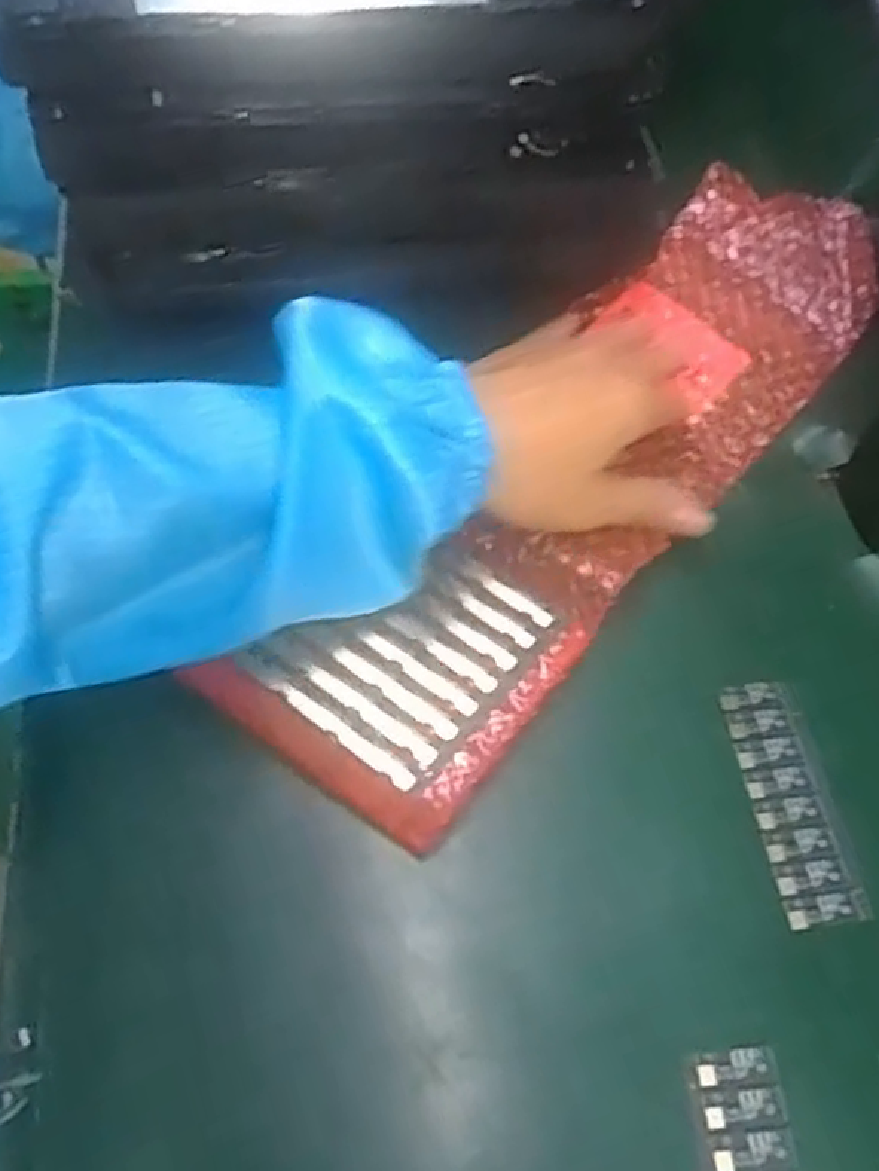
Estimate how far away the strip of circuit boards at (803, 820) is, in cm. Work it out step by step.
Edge pixels: (753, 682), (832, 926)
Real span: about 9.5 cm
Span in pixels = sqrt((832 - 753)^2 + (926 - 682)^2) = 256 px
Focal length: about 1030 px
Distance = focal length * real span / span in pixels = 1030 * 9.5 / 256 = 38.2 cm
